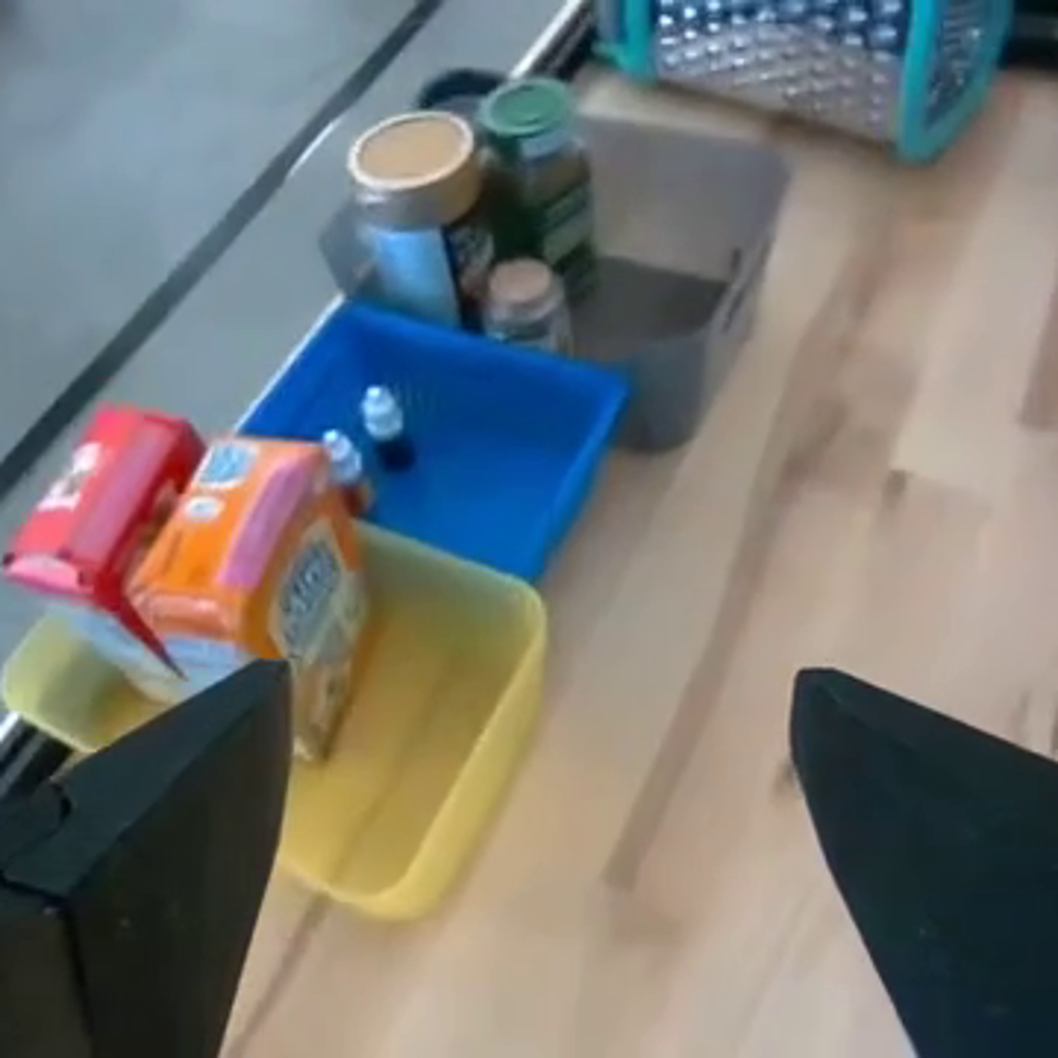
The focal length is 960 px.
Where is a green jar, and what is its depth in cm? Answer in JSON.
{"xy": [539, 151], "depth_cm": 43.5}
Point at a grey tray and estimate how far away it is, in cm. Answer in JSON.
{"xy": [689, 189], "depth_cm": 47.4}
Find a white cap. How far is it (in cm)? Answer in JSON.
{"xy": [380, 409], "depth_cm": 43.9}
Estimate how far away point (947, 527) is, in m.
0.405
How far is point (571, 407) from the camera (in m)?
0.423
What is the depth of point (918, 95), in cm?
48.1
